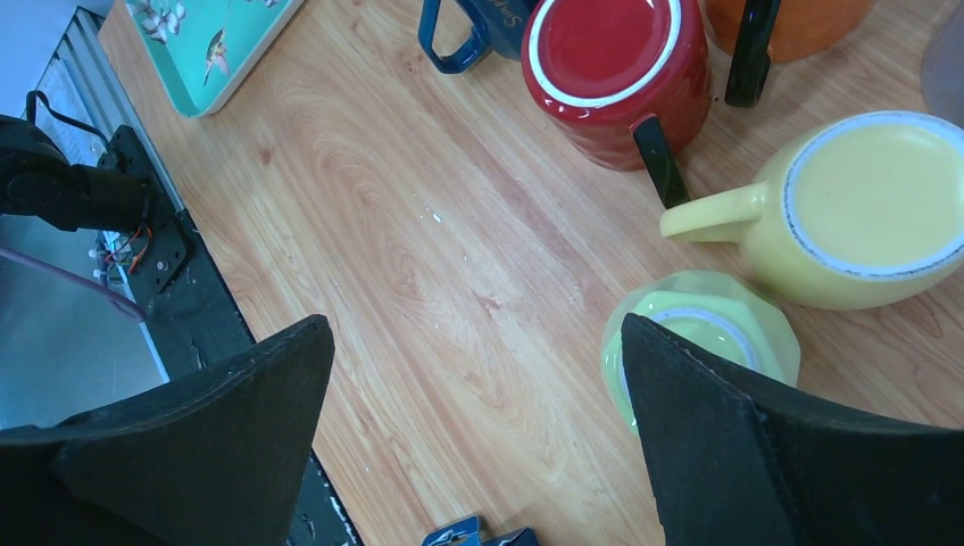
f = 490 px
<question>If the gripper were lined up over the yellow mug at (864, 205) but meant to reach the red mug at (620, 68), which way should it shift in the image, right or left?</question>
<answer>Left.</answer>
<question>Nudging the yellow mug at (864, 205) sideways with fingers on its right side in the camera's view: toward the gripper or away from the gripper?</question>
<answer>Toward the gripper.</answer>
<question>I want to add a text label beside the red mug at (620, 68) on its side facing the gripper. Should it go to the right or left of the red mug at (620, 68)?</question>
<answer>Left.</answer>
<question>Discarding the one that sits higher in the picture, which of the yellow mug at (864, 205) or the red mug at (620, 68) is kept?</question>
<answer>The yellow mug.</answer>
